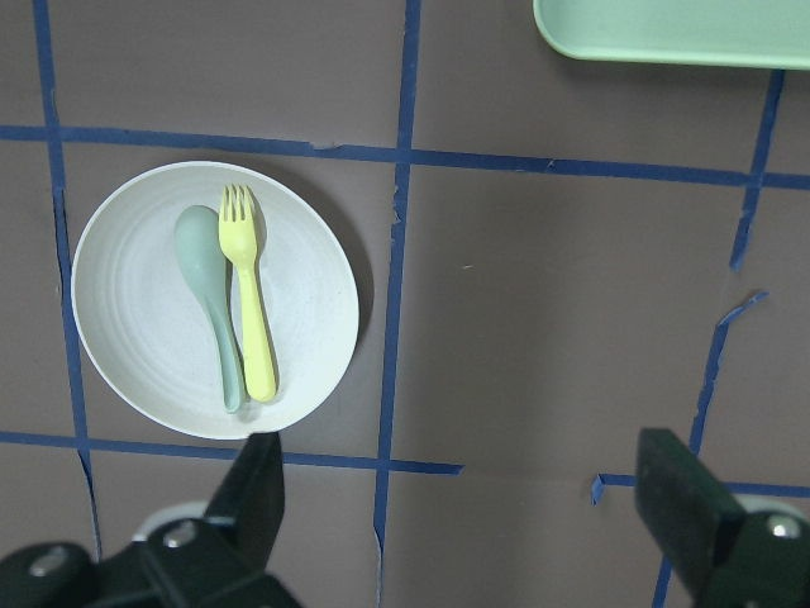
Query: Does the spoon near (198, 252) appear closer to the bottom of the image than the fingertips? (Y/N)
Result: N
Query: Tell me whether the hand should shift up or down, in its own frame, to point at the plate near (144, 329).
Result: down
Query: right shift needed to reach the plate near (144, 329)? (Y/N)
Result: N
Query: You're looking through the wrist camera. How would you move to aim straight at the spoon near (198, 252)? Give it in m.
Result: left: 0.165 and up: 0.021
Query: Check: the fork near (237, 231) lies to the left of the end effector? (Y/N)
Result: Y
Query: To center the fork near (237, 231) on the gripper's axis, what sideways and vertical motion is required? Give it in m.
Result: left: 0.137 and up: 0.036
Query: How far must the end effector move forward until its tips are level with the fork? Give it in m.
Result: 0.248
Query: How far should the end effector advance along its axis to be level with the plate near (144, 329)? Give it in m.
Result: 0.265
